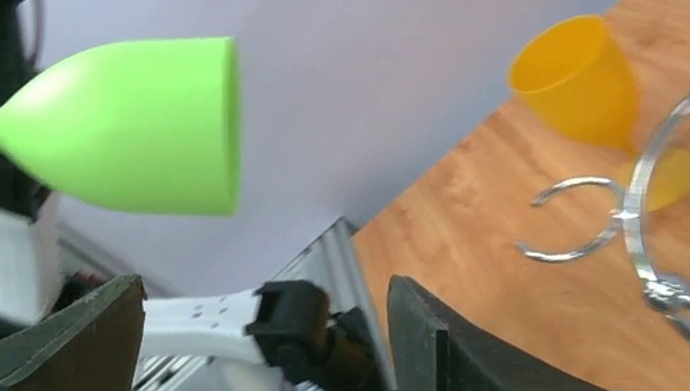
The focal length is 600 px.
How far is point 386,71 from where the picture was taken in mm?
824

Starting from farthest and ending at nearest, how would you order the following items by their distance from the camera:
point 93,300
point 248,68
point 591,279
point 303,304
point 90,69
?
point 248,68 > point 303,304 > point 591,279 > point 90,69 > point 93,300

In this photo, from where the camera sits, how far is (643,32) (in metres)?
0.702

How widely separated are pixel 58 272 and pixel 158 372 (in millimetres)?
497

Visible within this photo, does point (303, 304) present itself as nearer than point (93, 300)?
No

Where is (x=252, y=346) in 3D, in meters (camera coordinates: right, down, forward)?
(-0.092, 0.149, 0.580)

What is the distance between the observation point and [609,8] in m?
0.780

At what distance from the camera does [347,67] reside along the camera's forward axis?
0.812 m

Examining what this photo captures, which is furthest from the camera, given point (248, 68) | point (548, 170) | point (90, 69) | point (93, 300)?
point (248, 68)

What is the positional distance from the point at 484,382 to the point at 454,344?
1.6 centimetres

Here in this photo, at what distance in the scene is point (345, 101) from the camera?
834 mm

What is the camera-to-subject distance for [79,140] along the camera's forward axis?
9.01 inches

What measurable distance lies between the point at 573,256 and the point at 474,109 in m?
0.352

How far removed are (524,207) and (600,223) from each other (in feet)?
0.312

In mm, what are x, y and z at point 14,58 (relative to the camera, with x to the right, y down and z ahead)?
(-205, -85, 351)

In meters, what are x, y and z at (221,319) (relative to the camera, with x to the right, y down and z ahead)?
(-0.125, 0.126, 0.591)

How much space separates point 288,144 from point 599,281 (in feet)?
1.516

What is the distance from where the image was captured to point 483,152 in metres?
0.774

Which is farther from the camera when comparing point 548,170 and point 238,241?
point 238,241

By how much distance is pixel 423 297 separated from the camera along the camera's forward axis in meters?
0.122

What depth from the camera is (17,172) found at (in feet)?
1.481

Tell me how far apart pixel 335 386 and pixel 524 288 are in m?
0.213

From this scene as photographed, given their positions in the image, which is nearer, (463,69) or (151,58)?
(151,58)
